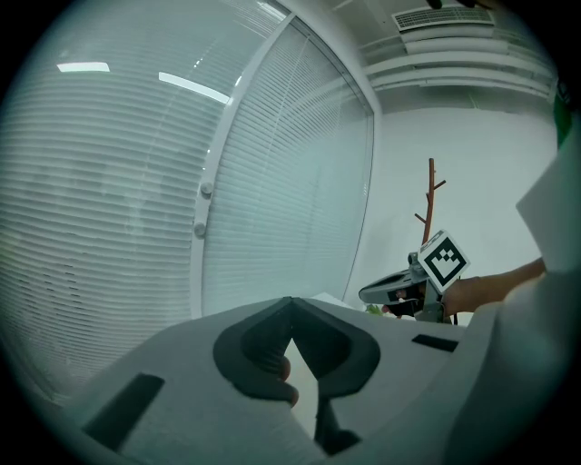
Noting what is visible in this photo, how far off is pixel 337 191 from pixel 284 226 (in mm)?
407

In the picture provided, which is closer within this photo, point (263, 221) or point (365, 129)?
point (263, 221)

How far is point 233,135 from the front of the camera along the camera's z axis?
34.3 centimetres

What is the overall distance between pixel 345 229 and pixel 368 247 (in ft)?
1.291

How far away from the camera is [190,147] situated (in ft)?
0.904

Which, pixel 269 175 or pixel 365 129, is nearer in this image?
pixel 269 175

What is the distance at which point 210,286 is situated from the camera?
38.0 centimetres

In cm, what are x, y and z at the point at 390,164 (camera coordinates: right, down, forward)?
(92.0, -60.5, 101.4)

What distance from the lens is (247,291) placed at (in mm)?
471

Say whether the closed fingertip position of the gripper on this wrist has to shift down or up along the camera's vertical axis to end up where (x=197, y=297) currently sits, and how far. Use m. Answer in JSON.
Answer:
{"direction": "down", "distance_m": 0.146}

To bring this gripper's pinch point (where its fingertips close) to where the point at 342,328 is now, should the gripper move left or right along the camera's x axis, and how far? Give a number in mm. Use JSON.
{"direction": "right", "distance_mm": 18}

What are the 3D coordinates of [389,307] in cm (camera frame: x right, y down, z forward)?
(19.2, 14.7, 20.9)

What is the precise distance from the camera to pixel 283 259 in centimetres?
55.9

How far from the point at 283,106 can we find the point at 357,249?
3.539 ft

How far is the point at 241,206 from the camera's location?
41.0 cm

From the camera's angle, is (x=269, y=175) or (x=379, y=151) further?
(x=379, y=151)

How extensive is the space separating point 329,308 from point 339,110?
100.0 cm

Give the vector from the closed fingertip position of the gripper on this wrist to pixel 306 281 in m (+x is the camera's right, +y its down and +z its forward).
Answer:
(0.078, 0.207, 0.574)

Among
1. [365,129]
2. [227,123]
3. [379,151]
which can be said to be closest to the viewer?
[227,123]

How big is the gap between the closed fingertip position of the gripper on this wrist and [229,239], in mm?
351

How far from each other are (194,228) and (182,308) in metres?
0.256

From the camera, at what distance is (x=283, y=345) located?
0.082 meters

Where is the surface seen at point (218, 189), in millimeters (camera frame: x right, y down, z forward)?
(-202, -118, 353)

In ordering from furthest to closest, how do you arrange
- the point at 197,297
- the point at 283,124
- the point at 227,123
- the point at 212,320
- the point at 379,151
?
the point at 379,151
the point at 283,124
the point at 197,297
the point at 227,123
the point at 212,320

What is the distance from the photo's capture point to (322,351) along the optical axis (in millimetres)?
64

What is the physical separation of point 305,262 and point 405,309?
1.582 feet

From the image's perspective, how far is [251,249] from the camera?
459mm
